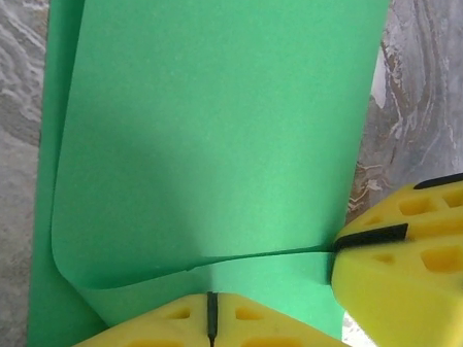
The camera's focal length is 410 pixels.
(1) Is the pointing axis of your fingers within 3.1 cm of the green sheet @ <228, 34>? Return a boolean.
Solution: false
(2) What's the camera's distance to the green sheet @ <228, 34> (cm)?
Solution: 8.4 cm
